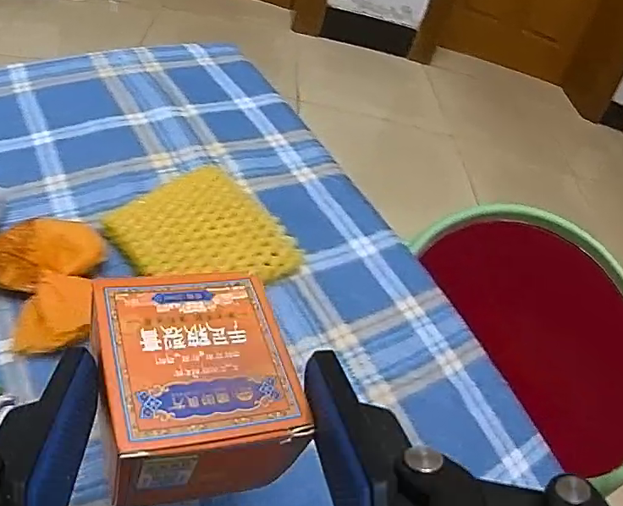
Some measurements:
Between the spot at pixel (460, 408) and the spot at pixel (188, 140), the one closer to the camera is the spot at pixel (460, 408).
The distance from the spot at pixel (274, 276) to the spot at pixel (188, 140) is 12 cm.
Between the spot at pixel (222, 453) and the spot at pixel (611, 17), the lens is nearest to the spot at pixel (222, 453).
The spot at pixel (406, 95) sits 166 cm from the camera.
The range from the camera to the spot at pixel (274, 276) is 27 cm.
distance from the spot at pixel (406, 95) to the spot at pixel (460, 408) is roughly 155 cm
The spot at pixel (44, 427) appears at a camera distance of 8 cm.
